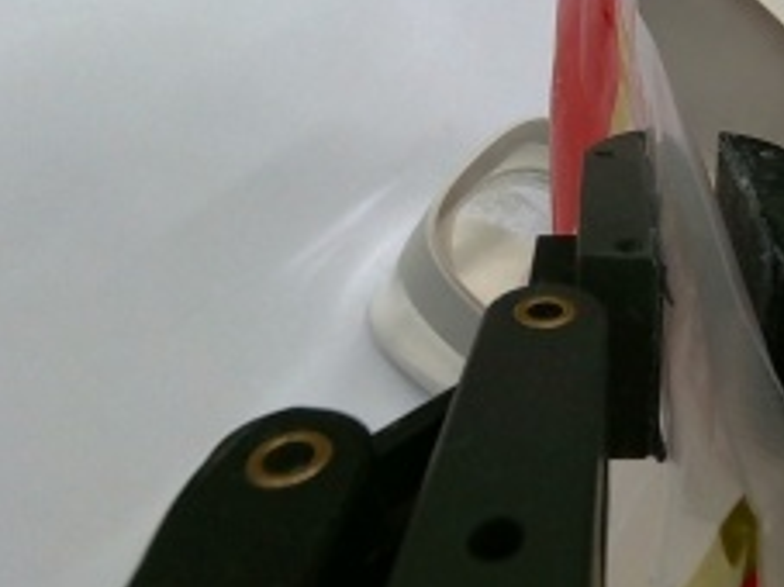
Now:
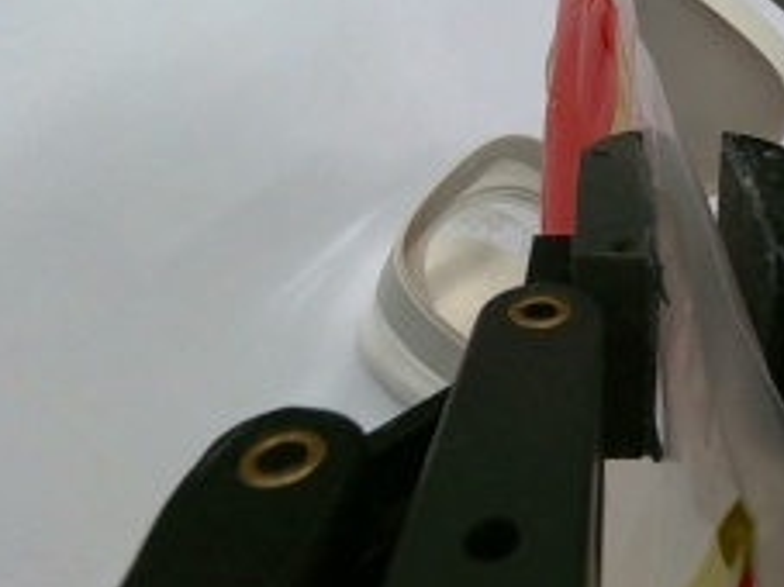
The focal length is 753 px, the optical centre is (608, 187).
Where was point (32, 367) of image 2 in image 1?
[38, 326]
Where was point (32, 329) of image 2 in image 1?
[39, 287]
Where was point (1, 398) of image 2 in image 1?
[5, 356]
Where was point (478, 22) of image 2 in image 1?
[494, 4]
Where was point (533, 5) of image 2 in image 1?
out of view
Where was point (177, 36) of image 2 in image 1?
out of view
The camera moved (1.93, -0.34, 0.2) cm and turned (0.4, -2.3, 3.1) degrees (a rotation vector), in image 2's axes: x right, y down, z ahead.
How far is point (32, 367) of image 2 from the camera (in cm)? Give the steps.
Same point in image 1: (38, 326)
Lens distortion: small
Corrected for the turn = (38, 326) rotated by (-0.4, 2.3, -3.1) degrees = (92, 356)
Shift in x = 92 - 32 = 60 px
Pixels from centre = 92 - 608 = -516 px
Depth = (focal length * move right - pixels from centre * move ahead) / shift = (753 * 1.93 - (-516) * 0.2) / 60 = (1453.29 - (-103.2)) / 60 = 1556.49 / 60 = 25.9 cm
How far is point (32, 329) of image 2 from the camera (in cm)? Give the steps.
Same point in image 1: (39, 287)
Lens distortion: small
Corrected for the turn = (39, 287) rotated by (-0.4, 2.3, -3.1) degrees = (91, 318)
Shift in x = 91 - 32 = 59 px
Pixels from centre = 91 - 608 = -517 px
Depth = (focal length * move right - pixels from centre * move ahead) / shift = (753 * 1.93 - (-517) * 0.2) / 59 = (1453.29 - (-103.4)) / 59 = 1556.69 / 59 = 26.4 cm
